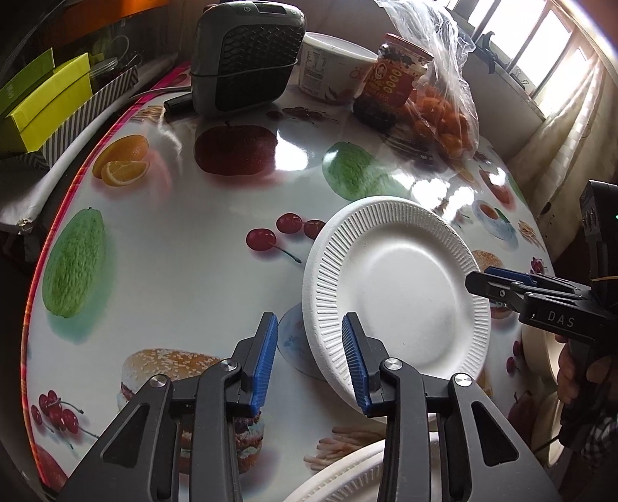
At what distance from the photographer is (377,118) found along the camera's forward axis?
264 millimetres

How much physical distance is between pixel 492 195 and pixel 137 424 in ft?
1.567

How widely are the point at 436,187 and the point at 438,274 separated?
13.0 cm

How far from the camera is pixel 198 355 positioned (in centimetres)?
12.1

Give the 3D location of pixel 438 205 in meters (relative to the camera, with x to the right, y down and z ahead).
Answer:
(0.148, -0.061, 0.234)

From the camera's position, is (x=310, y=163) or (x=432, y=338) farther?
(x=310, y=163)

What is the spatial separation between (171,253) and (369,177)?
0.189 meters

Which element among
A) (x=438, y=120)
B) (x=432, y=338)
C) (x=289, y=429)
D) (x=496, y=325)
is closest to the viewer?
(x=289, y=429)

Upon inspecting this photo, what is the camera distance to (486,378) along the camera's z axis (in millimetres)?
156

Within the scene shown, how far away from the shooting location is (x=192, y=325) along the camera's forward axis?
127 mm

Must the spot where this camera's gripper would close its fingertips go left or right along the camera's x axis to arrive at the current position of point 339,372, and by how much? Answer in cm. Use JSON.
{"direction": "right", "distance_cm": 1.8}

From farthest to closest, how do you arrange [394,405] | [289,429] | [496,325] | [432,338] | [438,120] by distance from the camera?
[438,120]
[496,325]
[432,338]
[289,429]
[394,405]

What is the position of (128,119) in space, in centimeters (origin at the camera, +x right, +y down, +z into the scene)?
(-21.4, -16.7, 18.5)

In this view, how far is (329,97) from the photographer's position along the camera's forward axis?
0.274m

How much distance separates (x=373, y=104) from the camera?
9.82 inches

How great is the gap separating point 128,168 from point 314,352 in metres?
0.216

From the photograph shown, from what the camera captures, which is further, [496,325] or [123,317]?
[496,325]

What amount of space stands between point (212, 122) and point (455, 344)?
312mm

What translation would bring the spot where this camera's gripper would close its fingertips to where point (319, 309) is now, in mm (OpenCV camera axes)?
(7, -6, 5)

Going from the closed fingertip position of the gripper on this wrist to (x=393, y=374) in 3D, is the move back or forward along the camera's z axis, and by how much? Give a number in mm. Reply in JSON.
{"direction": "back", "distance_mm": 61}

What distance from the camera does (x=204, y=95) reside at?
171 millimetres

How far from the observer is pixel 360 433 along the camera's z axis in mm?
120

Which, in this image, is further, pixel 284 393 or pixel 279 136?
pixel 279 136

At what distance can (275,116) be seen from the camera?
0.769ft

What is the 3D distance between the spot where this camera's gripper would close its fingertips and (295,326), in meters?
0.016

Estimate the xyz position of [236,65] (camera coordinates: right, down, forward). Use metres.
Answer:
(-0.063, -0.174, 0.153)

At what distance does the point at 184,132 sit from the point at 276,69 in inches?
4.50
